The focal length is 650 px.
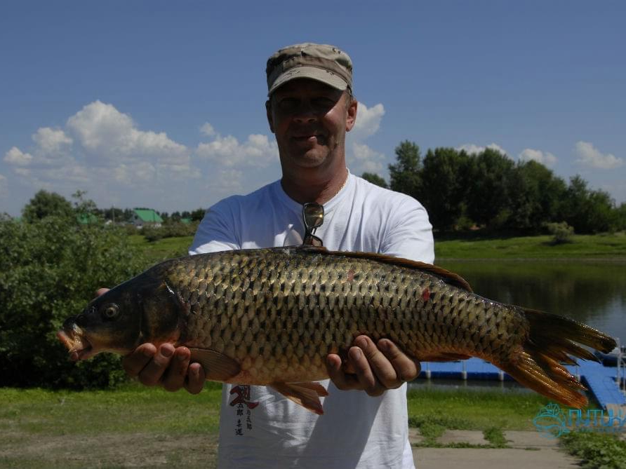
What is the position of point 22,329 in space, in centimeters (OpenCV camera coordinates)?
(-734, 239, 1655)

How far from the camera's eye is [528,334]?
2.64m

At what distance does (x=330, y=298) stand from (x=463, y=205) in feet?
236

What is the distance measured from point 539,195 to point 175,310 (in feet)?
244

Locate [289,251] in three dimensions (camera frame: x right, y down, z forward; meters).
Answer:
(-0.10, 0.07, 2.66)

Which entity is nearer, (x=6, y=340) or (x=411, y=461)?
(x=411, y=461)

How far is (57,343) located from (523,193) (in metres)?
63.3

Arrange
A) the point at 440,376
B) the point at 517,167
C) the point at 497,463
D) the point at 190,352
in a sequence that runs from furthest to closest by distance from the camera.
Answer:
the point at 517,167, the point at 440,376, the point at 497,463, the point at 190,352

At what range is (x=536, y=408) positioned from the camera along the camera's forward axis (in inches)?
536

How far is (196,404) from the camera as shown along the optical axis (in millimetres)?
13294

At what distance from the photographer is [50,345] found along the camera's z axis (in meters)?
15.8

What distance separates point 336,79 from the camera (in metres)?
2.89

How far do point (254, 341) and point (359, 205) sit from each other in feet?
2.66

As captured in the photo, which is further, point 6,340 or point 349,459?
point 6,340

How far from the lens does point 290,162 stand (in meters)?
2.93

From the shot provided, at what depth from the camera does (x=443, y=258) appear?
192 ft

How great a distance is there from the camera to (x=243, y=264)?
2.63 metres

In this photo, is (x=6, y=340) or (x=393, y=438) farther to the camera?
(x=6, y=340)

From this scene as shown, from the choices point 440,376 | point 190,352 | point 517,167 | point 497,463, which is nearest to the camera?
point 190,352

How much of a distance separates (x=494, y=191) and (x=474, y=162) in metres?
4.98

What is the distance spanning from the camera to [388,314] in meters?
2.57

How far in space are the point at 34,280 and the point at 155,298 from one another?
48.8 feet

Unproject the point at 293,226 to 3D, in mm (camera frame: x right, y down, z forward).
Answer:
(-87, -38, 2961)
